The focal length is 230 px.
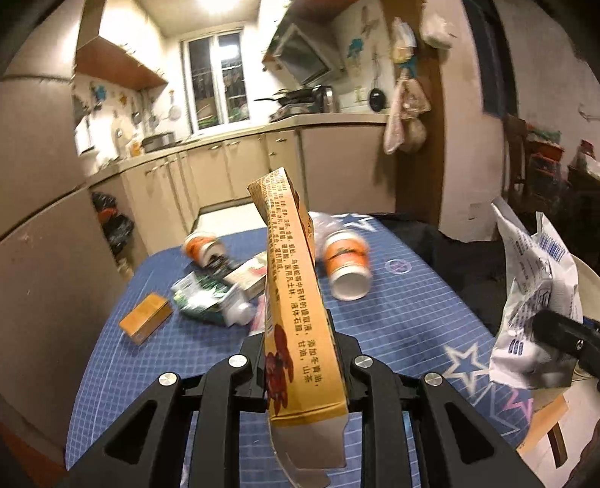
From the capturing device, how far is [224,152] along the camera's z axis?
219.6 centimetres

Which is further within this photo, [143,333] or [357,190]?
[357,190]

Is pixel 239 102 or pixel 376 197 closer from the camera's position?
pixel 376 197

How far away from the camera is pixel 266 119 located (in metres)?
2.554

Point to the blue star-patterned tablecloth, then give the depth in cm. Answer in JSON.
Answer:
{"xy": [395, 320], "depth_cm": 26.8}

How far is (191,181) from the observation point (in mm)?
2139

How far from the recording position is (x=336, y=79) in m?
1.445

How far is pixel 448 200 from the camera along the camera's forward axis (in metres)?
0.931

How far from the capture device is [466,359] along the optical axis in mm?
192

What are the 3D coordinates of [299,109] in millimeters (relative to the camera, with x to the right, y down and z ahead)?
(-6, -881, 1341)

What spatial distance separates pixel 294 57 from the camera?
151.2 centimetres

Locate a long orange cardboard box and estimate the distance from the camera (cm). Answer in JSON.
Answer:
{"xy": [296, 308], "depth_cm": 7.2}

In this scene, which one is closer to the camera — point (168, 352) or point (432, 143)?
point (168, 352)

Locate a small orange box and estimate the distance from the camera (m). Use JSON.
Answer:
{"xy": [146, 318], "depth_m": 0.278}

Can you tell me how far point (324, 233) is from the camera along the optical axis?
15.13 inches

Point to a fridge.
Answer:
(38, 225)

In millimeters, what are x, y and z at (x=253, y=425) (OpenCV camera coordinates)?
(-45, 172, 169)

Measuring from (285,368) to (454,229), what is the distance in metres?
1.278

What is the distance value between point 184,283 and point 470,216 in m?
1.343

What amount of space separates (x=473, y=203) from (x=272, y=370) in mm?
1368

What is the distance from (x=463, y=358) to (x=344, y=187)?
3.216 ft
